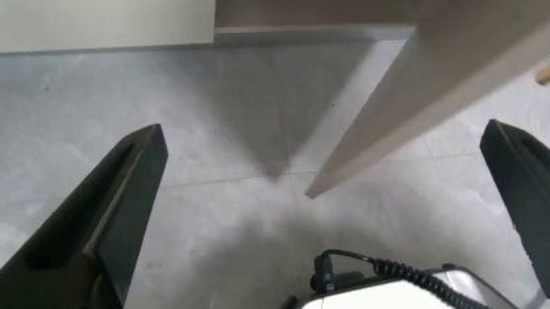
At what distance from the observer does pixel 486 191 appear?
0.877 meters

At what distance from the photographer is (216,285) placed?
2.422ft

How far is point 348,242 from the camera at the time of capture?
0.798 m

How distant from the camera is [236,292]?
741 millimetres

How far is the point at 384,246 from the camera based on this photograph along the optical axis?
0.809 meters

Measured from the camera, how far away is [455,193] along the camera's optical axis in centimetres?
86.4

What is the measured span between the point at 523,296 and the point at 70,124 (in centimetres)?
92.1

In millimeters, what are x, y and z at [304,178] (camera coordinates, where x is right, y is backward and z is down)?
(56, -811, 44)

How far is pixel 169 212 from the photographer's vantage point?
752 mm

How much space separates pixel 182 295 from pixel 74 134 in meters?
0.331

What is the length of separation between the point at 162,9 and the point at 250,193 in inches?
13.62

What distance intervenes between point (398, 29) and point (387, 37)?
0.063 m

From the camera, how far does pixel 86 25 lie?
2.027 feet

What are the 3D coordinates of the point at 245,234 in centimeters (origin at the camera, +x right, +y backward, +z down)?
(-5.3, -76.7, 14.2)

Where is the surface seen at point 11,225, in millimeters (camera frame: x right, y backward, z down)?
(-424, -703, 114)

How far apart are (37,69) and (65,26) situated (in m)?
0.190

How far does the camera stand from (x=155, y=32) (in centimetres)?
66.5

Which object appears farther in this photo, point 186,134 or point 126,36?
point 186,134

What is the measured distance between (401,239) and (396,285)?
0.294 m

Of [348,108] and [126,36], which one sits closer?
[126,36]
